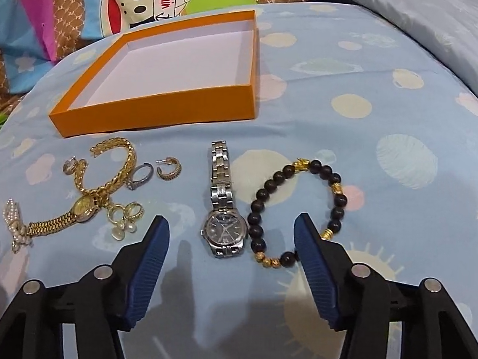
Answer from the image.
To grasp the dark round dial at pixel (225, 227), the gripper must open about 24 millimeters.
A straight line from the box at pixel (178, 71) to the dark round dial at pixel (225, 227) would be 206 millimeters long.
